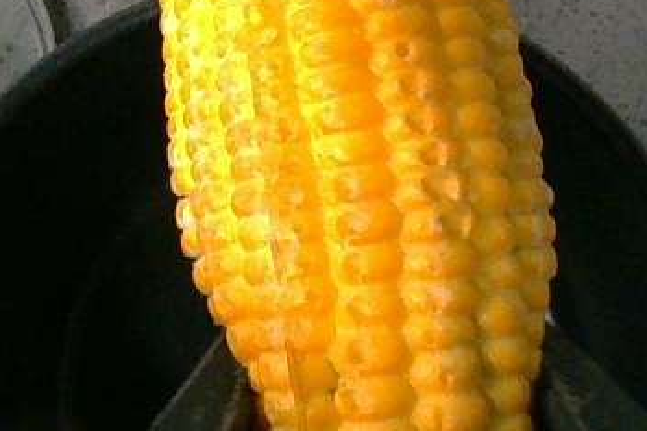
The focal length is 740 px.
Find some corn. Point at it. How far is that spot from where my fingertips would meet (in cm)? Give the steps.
Where the fingertips would meet: at (381, 324), depth ~ 10.0 cm
Corn: at (354, 150), depth ~ 7.7 cm
Ahead = object depth - fingertip depth = 7.7 - 10.0 = -2.3 cm
Right of the fingertips ~ -0.5 cm
Down from the fingertips ~ -2.3 cm
Straight-line distance = sqrt(ahead**2 + right**2 + down**2) = sqrt((-2.3)**2 + (-0.5)**2 + (-2.3)**2) = 3.3 cm
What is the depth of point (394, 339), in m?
0.07
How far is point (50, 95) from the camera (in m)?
0.17
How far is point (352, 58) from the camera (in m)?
0.08
